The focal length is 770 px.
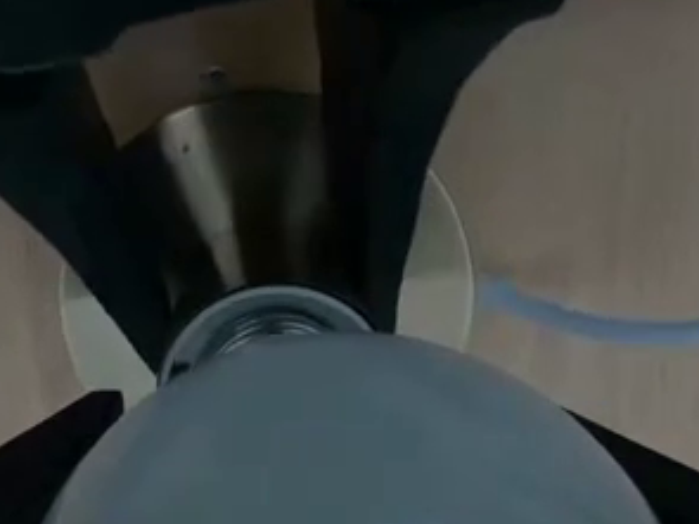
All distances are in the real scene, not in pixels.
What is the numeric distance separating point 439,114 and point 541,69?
0.068m

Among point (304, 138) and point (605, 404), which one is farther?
point (605, 404)

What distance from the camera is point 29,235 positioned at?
0.187 meters

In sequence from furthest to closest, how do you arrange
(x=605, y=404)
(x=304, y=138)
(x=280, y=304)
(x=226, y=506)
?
1. (x=605, y=404)
2. (x=304, y=138)
3. (x=280, y=304)
4. (x=226, y=506)

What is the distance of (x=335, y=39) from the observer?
15.3cm

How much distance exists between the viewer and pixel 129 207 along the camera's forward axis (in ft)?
0.447

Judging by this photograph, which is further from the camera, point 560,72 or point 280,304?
point 560,72

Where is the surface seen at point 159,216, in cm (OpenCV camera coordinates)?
(-4.3, -1.0, 17.3)

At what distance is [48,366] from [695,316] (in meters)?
0.166

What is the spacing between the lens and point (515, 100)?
193 mm

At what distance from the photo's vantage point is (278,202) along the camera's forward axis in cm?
17.2

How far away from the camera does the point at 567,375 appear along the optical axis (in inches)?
8.16

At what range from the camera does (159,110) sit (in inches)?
7.29

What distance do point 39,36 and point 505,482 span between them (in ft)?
0.168

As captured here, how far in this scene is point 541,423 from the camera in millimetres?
73

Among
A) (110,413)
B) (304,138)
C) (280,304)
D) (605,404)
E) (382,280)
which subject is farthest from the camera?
(605,404)

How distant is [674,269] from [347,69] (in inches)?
4.17

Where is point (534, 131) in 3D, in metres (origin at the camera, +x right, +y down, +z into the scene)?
(0.043, -0.031, 0.195)

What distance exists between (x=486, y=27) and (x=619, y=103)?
3.37 inches

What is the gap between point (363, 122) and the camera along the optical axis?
0.454ft

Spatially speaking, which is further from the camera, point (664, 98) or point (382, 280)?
point (664, 98)

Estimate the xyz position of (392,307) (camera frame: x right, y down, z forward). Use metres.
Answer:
(0.008, 0.009, 0.156)

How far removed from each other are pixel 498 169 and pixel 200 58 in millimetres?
77
